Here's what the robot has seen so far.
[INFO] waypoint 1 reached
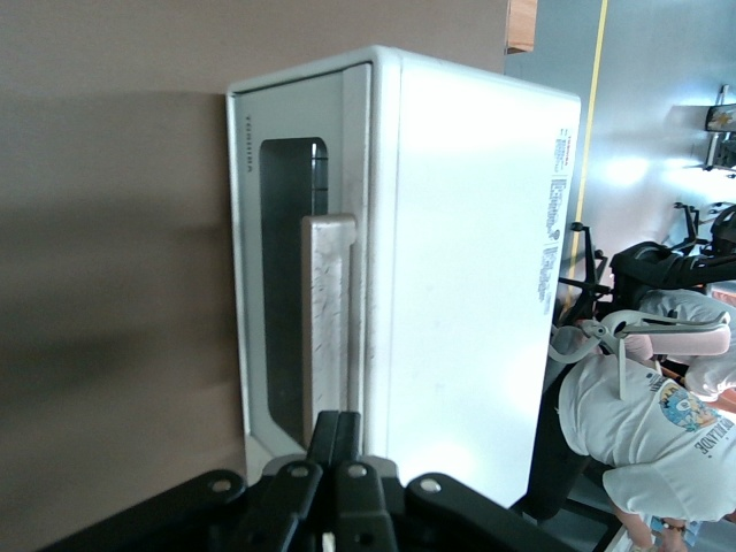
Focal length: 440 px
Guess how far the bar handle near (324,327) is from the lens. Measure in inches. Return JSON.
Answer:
{"result_in": 9.3}
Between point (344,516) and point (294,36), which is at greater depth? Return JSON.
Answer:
{"result": "point (294,36)"}
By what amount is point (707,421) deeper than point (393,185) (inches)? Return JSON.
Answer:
{"result_in": 49.1}
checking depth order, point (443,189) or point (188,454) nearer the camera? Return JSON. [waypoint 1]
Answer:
{"result": "point (443,189)"}
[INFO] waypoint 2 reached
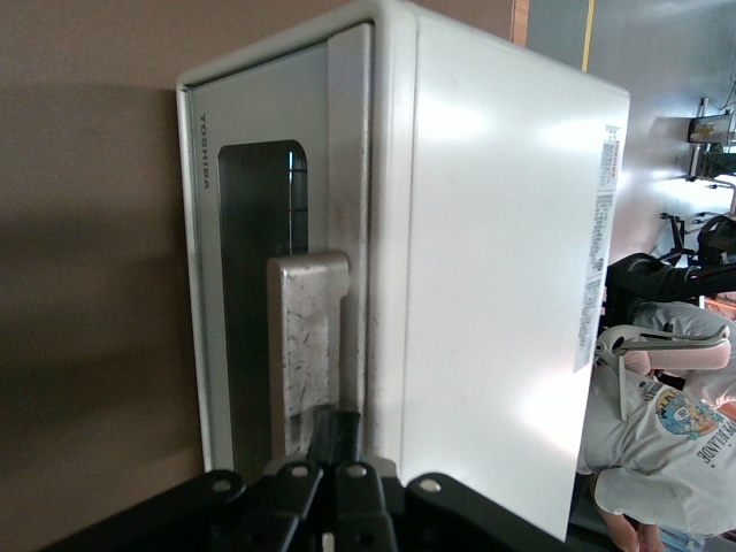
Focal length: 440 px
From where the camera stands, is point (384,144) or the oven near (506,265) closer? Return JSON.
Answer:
{"result": "point (384,144)"}
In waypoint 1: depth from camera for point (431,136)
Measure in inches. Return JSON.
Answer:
{"result_in": 9.2}
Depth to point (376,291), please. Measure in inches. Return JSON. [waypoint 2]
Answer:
{"result_in": 5.9}
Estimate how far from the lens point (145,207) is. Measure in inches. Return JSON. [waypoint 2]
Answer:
{"result_in": 11.1}
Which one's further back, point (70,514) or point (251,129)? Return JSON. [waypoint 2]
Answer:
{"result": "point (70,514)"}
